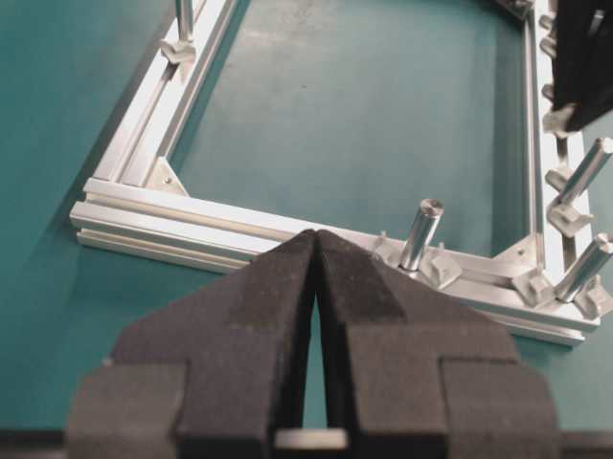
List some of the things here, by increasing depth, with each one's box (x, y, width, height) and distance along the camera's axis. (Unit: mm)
- silver metal rod: [555, 233, 58, 69], 295 mm
- silver metal rod: [399, 199, 45, 72], 297 mm
- gray plastic clip: [511, 268, 45, 40], 333 mm
- silver metal rod: [559, 138, 54, 67], 333 mm
- gray plastic clip: [574, 275, 39, 44], 334 mm
- gray plastic clip: [420, 248, 43, 42], 335 mm
- silver aluminum frame: [70, 0, 531, 345], 353 mm
- silver metal rod: [175, 0, 18, 42], 428 mm

